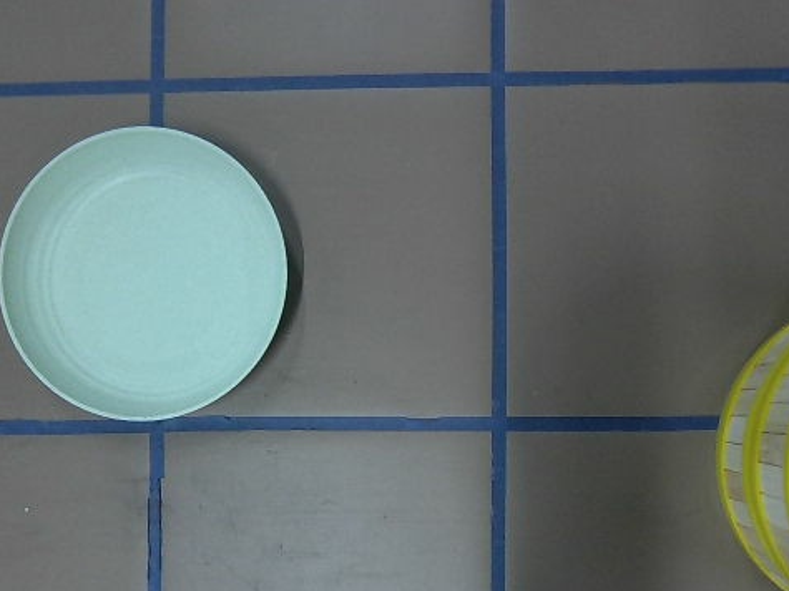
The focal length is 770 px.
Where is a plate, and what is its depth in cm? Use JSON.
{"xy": [145, 256], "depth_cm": 54.1}
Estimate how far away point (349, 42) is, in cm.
54.0
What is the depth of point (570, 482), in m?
0.532
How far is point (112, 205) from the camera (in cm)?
54.2
